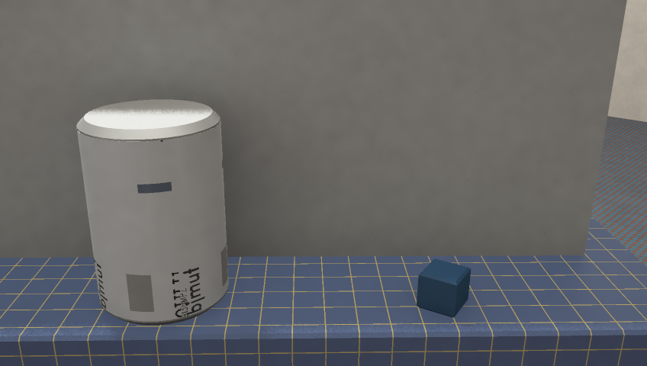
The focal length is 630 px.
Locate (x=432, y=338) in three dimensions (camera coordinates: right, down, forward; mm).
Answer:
(58, 83, 338)

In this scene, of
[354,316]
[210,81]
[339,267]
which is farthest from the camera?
[339,267]

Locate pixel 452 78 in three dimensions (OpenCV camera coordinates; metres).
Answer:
(0.078, -0.063, 0.383)

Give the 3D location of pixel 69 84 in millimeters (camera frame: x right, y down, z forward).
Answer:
(-152, -59, 378)

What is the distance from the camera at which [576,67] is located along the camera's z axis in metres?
0.382

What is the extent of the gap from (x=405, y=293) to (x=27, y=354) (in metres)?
0.212

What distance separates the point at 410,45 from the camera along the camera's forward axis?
14.76 inches

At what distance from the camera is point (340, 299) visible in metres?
0.370

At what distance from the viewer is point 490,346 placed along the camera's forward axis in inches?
13.42

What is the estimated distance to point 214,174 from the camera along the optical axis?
33.5 centimetres

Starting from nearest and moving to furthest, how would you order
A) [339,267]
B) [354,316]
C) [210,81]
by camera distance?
1. [354,316]
2. [210,81]
3. [339,267]

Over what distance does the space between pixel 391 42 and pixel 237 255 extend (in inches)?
6.71

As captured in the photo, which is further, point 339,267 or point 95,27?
point 339,267

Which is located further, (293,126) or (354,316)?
(293,126)

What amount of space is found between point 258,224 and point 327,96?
9.6 cm

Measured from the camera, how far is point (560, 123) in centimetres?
39.4

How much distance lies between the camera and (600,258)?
0.422m

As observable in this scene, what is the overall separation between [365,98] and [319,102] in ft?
0.092

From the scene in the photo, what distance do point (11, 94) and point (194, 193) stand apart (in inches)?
5.73

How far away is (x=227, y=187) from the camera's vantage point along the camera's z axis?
403 mm

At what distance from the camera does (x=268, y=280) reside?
1.281 feet

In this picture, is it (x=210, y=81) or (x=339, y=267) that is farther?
(x=339, y=267)

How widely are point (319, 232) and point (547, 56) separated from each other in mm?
179
